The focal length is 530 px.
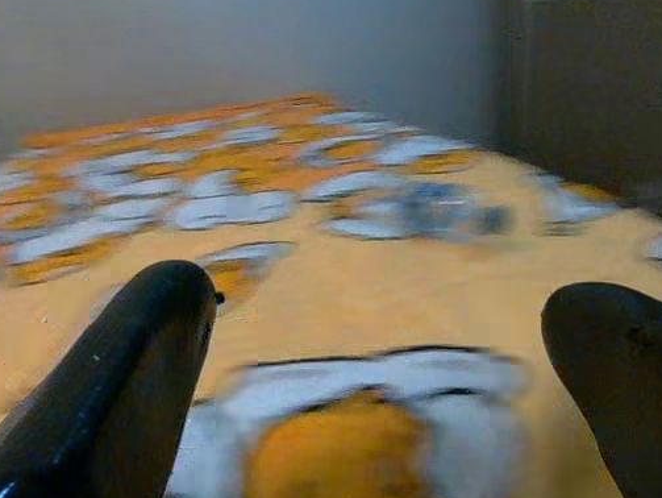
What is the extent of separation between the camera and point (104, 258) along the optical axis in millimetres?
641

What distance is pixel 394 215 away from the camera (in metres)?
0.65

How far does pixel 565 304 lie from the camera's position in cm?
9.7

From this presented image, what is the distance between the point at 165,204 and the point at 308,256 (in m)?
0.33

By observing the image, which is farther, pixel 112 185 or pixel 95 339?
pixel 112 185

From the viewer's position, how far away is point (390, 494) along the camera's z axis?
364 mm

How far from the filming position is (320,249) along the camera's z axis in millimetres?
596

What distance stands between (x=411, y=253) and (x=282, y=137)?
62.3cm

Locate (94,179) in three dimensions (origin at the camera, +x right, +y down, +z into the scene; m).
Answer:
(-0.436, -0.127, 0.990)

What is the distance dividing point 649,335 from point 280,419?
334 mm

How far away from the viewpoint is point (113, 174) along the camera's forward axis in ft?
3.28

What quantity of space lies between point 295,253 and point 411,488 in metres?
0.29

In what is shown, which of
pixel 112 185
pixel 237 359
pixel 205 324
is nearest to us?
pixel 205 324

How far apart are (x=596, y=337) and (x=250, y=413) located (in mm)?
331

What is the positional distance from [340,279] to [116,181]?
602 millimetres

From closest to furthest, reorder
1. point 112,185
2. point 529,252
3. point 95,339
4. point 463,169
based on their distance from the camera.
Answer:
point 95,339 → point 529,252 → point 463,169 → point 112,185

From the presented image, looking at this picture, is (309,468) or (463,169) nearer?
(309,468)

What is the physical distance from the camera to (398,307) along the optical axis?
48.1 cm

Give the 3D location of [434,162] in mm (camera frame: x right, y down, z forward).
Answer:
(163, -135, 835)

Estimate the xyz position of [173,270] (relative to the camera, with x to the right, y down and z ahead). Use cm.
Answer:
(-2.8, 0.4, 9.4)

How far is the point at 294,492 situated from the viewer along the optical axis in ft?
1.16

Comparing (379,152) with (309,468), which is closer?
(309,468)

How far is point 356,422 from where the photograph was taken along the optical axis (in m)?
0.38
